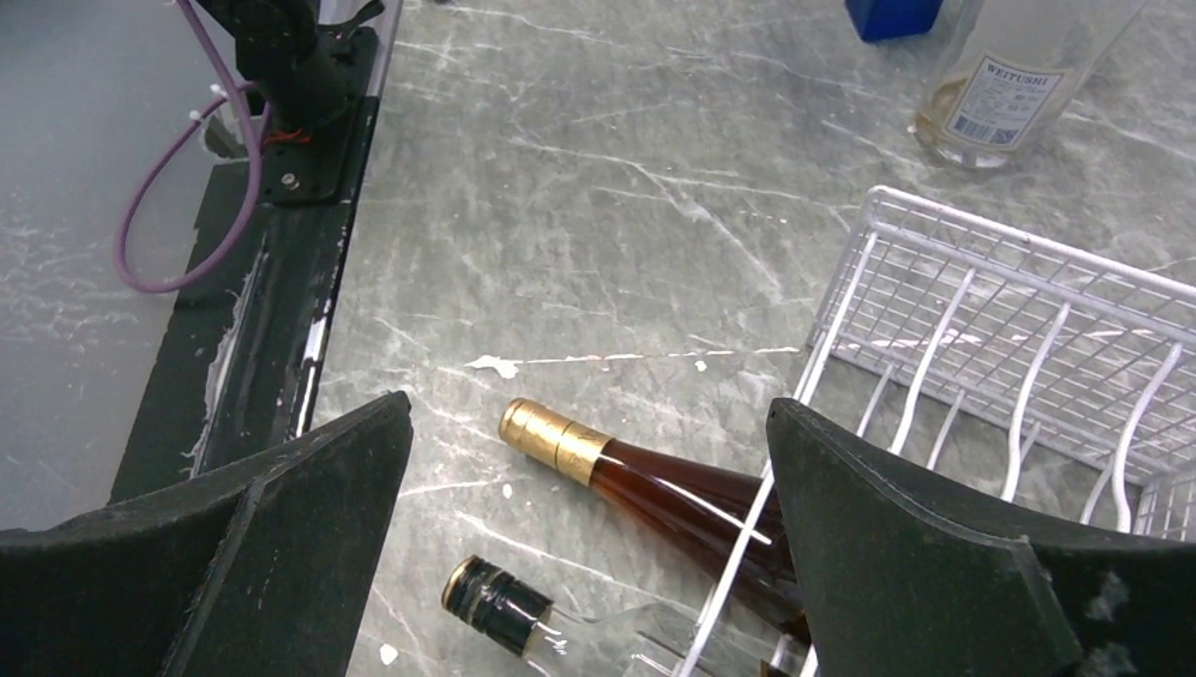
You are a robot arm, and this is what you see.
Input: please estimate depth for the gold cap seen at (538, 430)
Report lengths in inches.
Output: 13.3 inches, roughly.
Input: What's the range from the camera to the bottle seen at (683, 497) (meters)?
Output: Depth: 0.305 meters.
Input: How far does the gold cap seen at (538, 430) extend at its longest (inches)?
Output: I make the gold cap seen at (538, 430) about 2.3 inches.
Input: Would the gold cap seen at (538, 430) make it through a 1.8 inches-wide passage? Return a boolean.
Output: True
